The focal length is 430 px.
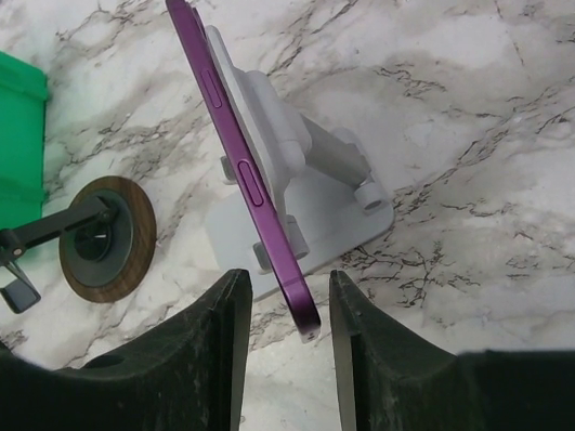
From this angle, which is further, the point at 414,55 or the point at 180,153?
the point at 180,153

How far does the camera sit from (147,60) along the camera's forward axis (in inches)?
12.98

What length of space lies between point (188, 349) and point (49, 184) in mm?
337

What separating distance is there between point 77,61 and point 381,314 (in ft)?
1.213

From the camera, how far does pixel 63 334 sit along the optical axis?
32.8cm

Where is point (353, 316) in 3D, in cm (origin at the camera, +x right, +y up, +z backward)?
(1.5, -2.3, -9.7)

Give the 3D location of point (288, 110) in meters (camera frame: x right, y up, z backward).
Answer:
(0.000, 0.038, -0.158)

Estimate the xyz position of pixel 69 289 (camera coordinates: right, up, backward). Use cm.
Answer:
(-16.8, -5.7, -33.1)

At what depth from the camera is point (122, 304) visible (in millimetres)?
305

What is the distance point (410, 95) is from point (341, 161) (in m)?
0.076

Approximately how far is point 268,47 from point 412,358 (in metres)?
0.251

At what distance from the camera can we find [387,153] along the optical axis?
234 mm

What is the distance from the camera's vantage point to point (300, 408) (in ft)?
0.769

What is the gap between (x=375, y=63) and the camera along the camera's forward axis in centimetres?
24.5

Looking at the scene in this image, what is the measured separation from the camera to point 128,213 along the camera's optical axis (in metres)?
0.302

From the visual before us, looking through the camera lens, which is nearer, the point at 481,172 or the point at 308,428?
the point at 481,172

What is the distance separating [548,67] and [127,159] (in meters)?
0.278

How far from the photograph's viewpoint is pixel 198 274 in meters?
0.279

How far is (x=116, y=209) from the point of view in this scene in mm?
305

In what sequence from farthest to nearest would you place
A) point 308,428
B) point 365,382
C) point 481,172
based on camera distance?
point 308,428
point 481,172
point 365,382

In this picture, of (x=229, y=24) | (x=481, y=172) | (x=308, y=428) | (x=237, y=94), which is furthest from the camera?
(x=229, y=24)

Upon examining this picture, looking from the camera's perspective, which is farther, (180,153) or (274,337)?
(180,153)
